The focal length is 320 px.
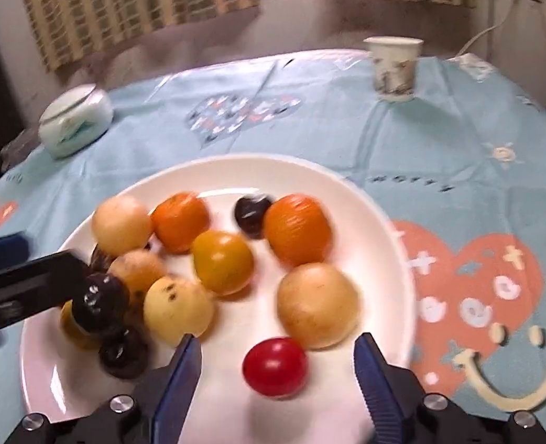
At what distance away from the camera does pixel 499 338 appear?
0.146m

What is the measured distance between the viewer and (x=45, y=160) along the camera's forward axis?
46.3 cm

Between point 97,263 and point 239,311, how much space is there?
0.366 feet

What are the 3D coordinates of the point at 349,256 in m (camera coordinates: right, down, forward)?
(0.048, 0.021, 0.197)

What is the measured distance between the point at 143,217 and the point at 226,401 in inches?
5.01

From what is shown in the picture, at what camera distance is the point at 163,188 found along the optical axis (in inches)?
10.48

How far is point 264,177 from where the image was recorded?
0.832 ft

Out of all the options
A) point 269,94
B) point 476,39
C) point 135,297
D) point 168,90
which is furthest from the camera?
point 476,39

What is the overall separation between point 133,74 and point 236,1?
1.673 feet

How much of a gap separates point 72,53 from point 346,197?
123.8cm

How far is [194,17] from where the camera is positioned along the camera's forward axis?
840 millimetres

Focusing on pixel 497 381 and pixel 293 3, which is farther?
pixel 293 3

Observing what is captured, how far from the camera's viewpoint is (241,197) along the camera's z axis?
0.233m

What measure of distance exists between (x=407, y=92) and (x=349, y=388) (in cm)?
37.2

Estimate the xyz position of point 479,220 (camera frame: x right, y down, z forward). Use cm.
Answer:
(15.9, -0.5, 21.2)

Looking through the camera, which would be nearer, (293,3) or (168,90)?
(168,90)

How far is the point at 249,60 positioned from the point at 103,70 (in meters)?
0.865

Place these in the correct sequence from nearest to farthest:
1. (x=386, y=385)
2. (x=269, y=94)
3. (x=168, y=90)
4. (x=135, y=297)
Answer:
(x=386, y=385) → (x=135, y=297) → (x=269, y=94) → (x=168, y=90)

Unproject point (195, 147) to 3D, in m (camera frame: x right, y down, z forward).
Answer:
(-0.092, -0.091, 0.373)

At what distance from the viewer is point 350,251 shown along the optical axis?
19.8 centimetres

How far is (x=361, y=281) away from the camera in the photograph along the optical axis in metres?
0.183

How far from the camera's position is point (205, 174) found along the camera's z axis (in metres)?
0.267

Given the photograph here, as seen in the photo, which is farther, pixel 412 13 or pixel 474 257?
pixel 412 13
